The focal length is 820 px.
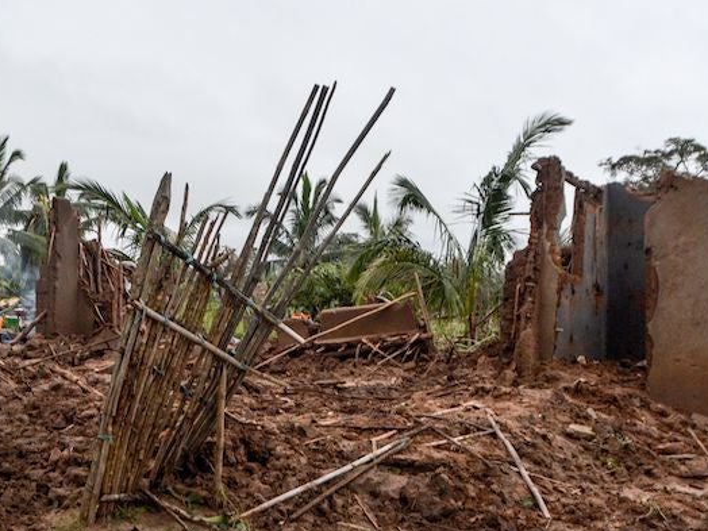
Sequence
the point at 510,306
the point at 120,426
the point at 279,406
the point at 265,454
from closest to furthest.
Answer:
the point at 120,426 → the point at 265,454 → the point at 279,406 → the point at 510,306

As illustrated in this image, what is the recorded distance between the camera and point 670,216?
24.2 ft

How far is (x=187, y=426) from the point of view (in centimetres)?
414

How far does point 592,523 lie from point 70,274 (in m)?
7.52

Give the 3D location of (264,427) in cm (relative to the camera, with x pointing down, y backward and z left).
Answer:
(105, -524, 58)

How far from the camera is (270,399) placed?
713 centimetres

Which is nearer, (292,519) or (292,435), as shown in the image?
(292,519)

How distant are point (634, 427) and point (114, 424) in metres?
4.23

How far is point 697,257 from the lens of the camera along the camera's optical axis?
7.21 m

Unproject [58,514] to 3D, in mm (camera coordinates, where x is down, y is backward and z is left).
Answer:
(1236, -3933, 1464)

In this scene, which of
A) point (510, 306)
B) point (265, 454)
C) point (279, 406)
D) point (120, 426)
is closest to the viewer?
point (120, 426)

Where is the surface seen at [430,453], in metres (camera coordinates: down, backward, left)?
(1.16, -5.12, -0.47)

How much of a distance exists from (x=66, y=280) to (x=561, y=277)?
19.6 feet

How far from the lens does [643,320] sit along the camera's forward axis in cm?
877

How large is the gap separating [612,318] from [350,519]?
17.3 feet

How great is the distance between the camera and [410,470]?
16.2 ft

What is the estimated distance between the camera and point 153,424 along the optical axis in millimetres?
3959

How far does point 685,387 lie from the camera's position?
7.25 m

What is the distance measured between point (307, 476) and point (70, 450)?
54.2 inches

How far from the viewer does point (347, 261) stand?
1498 centimetres

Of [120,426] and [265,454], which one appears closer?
[120,426]

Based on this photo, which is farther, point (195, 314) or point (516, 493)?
point (516, 493)

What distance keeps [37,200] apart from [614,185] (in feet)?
63.9
